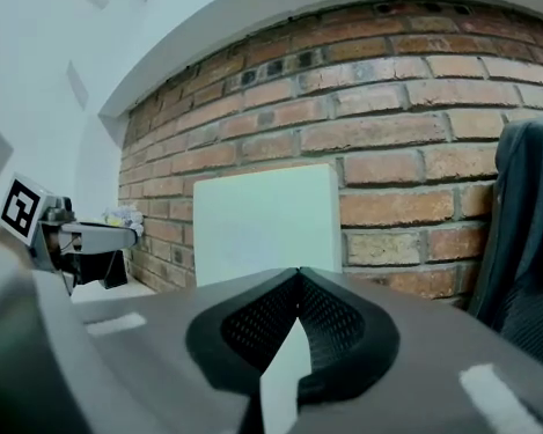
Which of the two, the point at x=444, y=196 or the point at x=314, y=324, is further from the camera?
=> point at x=444, y=196
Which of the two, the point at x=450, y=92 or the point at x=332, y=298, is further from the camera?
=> point at x=450, y=92
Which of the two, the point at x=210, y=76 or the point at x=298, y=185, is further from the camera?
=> point at x=210, y=76
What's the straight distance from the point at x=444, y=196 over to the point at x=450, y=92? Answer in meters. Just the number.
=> 0.174
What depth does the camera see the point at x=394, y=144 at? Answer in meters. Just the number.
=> 0.200
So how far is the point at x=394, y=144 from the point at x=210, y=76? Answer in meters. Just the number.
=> 0.474
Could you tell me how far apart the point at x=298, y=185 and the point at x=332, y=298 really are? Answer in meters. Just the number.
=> 0.147
